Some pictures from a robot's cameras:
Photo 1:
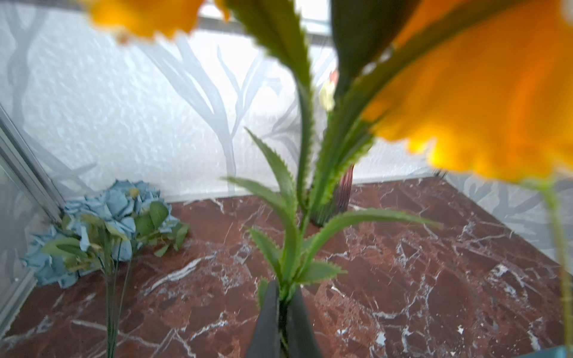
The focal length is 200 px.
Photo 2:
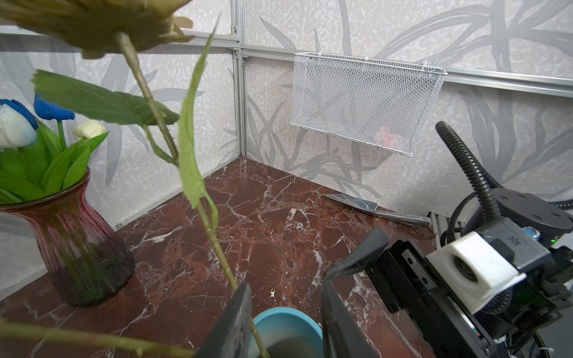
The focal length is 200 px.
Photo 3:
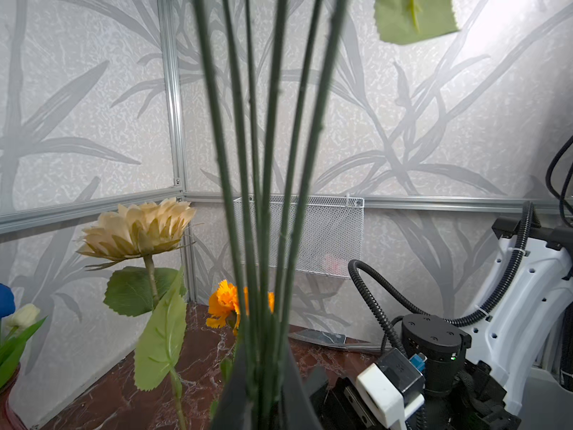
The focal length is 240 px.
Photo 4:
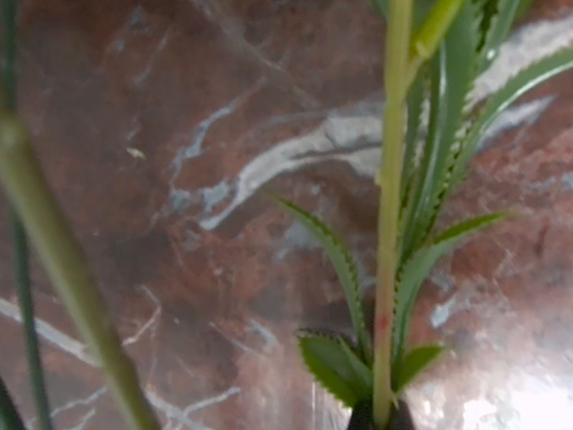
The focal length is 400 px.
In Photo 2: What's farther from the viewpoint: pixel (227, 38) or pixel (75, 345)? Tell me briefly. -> It would be pixel (227, 38).
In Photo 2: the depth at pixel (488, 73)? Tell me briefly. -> Close to 436 millimetres.
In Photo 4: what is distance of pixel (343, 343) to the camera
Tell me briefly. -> I'd estimate 101 millimetres.
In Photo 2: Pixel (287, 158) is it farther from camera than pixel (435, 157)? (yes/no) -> Yes.
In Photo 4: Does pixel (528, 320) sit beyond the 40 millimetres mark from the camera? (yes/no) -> Yes.
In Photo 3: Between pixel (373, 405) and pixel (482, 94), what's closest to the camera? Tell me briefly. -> Pixel (373, 405) is closer to the camera.
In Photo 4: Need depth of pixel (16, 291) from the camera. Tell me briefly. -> Depth: 136 millimetres.
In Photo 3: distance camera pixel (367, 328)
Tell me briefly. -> That's 754 millimetres.
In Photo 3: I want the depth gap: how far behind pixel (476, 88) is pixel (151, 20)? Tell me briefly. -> I'd say 113 millimetres.
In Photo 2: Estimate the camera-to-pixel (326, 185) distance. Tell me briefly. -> I'd say 781 millimetres.
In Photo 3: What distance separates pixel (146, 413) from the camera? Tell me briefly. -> 474 millimetres or so.
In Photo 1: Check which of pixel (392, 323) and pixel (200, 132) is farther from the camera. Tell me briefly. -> Pixel (200, 132) is the more distant one.
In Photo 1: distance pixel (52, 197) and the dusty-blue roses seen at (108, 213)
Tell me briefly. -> About 272 millimetres apart.
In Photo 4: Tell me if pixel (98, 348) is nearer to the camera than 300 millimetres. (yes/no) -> Yes.
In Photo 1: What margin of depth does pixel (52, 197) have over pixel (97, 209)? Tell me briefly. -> Looks like 129 millimetres.
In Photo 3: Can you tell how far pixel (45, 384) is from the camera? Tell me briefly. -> Estimated at 474 millimetres.
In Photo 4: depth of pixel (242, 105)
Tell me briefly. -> Looks like 99 millimetres.
